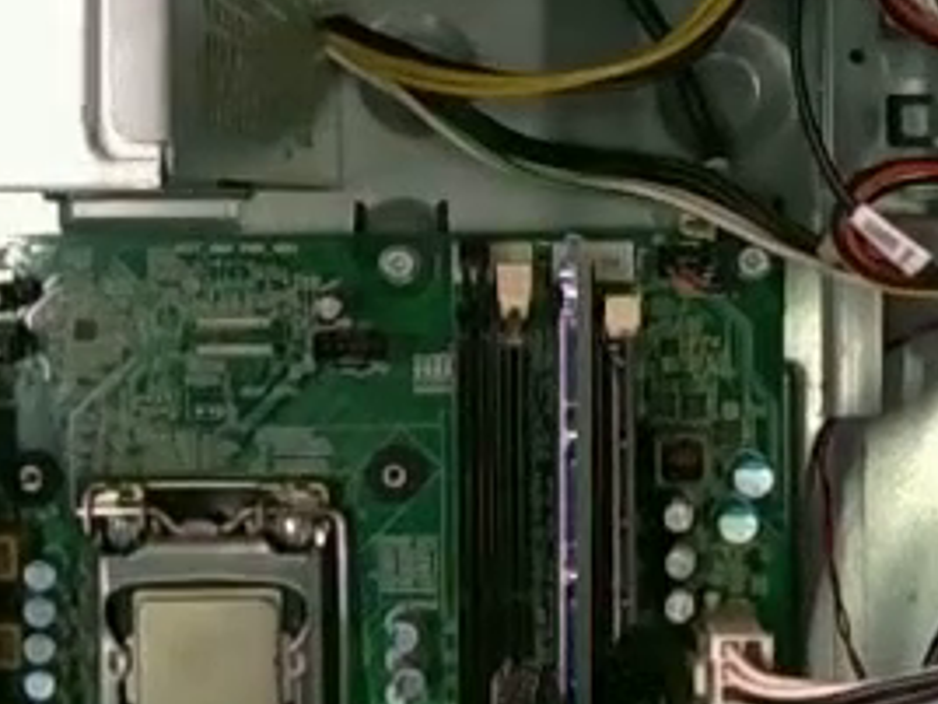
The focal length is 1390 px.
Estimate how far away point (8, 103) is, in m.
0.14
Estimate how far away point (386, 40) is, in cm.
27.1
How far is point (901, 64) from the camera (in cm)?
29.0
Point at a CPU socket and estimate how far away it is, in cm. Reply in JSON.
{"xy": [222, 572], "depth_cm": 27.9}
